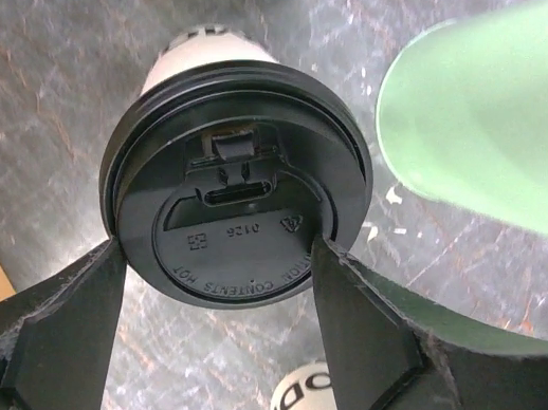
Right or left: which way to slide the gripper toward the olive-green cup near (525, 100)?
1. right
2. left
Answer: 1
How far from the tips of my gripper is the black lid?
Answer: 29mm
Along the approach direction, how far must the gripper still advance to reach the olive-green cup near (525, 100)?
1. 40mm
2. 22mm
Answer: 1
